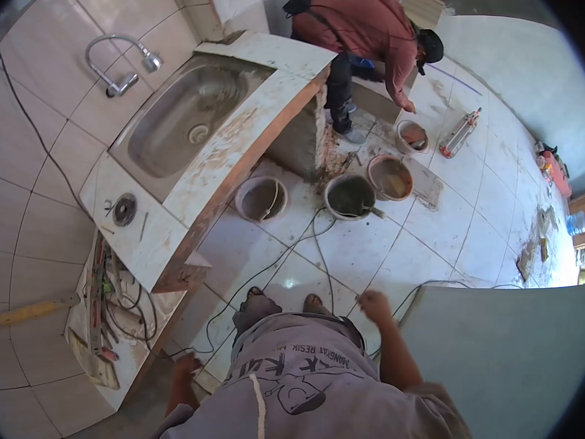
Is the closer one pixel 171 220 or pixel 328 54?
pixel 171 220

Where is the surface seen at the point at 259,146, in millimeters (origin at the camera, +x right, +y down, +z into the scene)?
(-80, -180, 535)

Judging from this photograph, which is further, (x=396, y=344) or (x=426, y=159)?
(x=426, y=159)

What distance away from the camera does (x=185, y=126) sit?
711mm

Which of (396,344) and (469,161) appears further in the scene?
(469,161)

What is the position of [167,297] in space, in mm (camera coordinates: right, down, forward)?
(-396, 250, 606)

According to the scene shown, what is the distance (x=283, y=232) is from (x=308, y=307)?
1.549 feet

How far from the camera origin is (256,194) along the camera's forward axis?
1.336 m

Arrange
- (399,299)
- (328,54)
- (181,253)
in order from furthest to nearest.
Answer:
(399,299) > (328,54) > (181,253)

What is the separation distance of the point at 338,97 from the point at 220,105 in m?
0.740

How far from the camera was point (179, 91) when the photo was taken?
0.689 meters

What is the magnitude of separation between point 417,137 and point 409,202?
1.531 feet

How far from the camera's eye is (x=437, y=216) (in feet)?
4.369

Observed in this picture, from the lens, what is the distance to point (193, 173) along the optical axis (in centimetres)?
47.2

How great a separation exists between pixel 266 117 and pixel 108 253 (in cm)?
71.5

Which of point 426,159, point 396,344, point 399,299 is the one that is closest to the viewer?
point 396,344

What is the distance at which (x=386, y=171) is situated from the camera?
120.3cm

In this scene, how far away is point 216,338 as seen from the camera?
1202mm

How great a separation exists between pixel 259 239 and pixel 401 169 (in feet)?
3.175

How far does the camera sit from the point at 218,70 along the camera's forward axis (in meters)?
0.634

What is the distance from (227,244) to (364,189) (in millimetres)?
890

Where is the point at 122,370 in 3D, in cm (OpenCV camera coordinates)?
(-66.6, 60.5, 54.8)

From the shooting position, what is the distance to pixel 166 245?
1.452 feet
